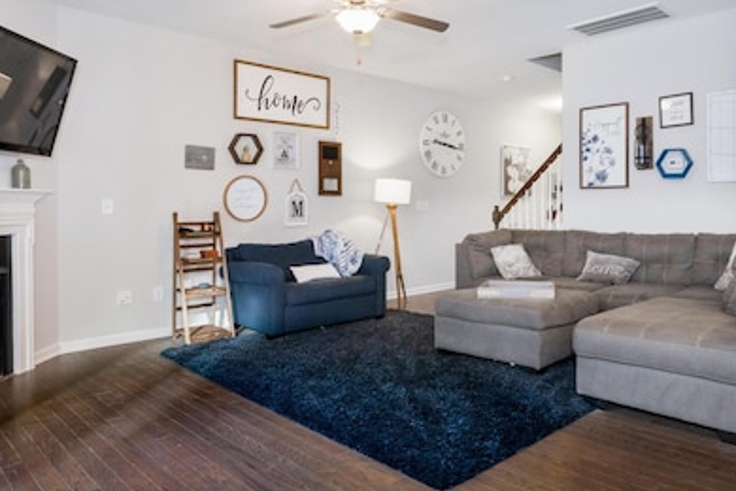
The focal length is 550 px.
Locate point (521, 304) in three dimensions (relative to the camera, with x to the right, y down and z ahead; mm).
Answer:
(1011, 381, 3480)

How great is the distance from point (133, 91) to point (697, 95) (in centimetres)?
473

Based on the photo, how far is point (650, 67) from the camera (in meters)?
4.57

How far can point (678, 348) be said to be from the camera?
8.18ft

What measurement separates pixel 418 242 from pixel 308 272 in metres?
2.21

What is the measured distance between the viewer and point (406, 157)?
6617mm

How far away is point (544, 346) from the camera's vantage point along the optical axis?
3.37 m

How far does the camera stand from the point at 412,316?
208 inches

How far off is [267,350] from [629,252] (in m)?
3.10

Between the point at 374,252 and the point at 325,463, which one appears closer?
the point at 325,463

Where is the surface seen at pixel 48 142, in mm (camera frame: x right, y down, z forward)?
(-2223, -740, 4088)

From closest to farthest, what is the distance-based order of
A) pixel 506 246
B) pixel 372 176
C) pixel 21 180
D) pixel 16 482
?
1. pixel 16 482
2. pixel 21 180
3. pixel 506 246
4. pixel 372 176

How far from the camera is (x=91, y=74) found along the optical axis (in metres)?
4.47

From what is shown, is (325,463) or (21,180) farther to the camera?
(21,180)

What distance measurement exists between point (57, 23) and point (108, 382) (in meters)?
2.70

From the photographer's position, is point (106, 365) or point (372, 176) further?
point (372, 176)

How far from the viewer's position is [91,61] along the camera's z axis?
14.7 feet

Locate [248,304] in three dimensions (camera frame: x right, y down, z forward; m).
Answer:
(-1.00, 0.50, 4.89)

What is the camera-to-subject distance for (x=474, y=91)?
7.03 metres

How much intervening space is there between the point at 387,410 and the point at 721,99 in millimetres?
3675

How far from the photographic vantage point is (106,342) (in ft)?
15.4

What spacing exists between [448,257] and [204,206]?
333 cm

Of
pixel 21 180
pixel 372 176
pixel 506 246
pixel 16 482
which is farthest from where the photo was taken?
pixel 372 176
